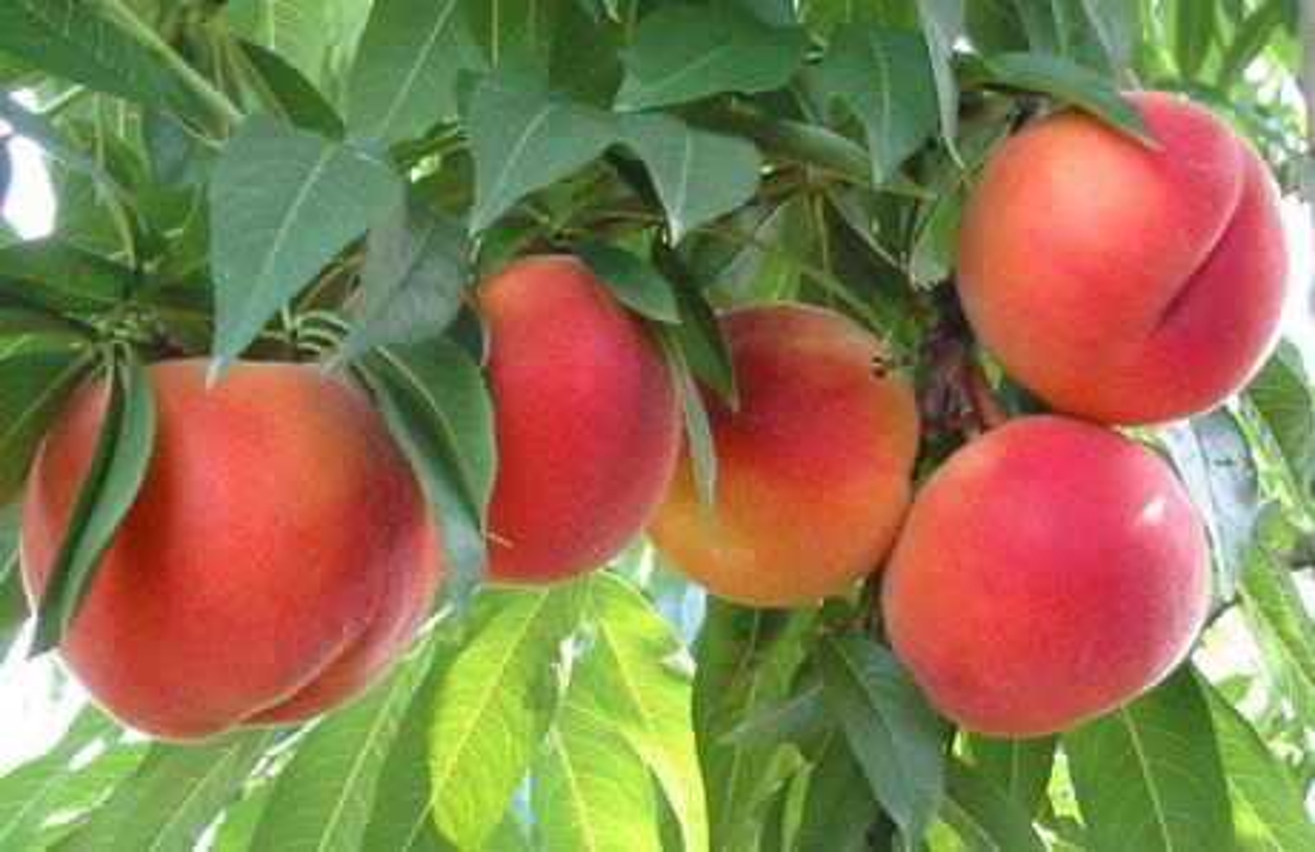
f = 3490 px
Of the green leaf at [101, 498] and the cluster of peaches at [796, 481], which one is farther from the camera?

The more distant is the cluster of peaches.

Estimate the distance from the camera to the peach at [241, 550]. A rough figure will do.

Maybe 656 mm.

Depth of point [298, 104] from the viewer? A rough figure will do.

About 801 mm from the camera.

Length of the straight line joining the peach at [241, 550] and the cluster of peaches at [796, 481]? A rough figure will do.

Roughly 146 mm in a straight line.

